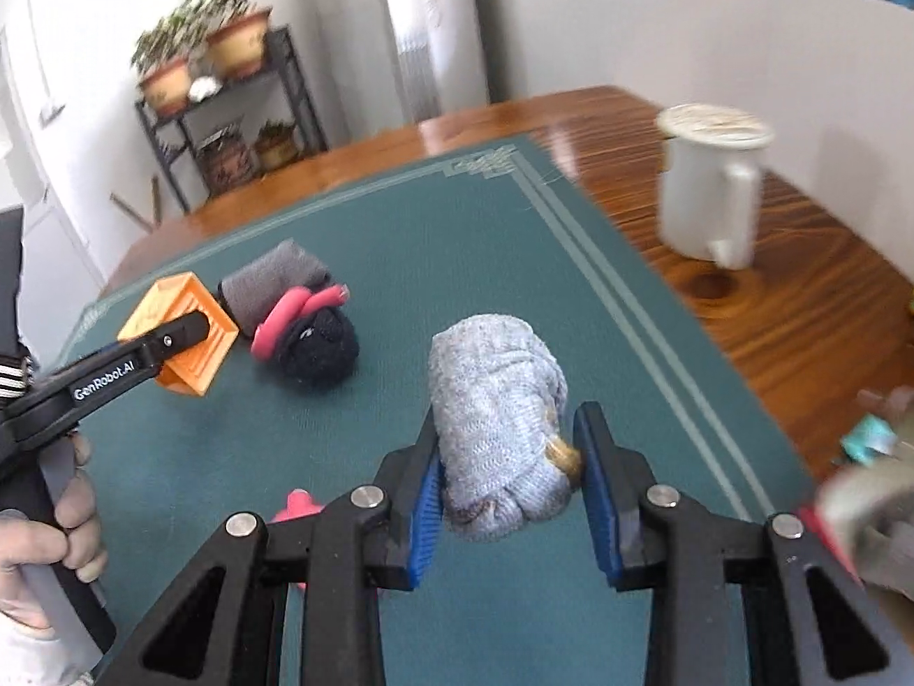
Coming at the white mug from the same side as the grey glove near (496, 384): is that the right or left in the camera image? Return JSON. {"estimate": "left"}
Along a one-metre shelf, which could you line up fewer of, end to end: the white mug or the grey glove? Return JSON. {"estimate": "the white mug"}
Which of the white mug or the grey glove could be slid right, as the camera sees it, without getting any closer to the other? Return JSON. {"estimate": "the white mug"}
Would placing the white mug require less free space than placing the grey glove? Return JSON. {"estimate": "no"}
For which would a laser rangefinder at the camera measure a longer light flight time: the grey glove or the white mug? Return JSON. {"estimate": "the white mug"}
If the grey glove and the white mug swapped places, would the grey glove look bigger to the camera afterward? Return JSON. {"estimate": "no"}
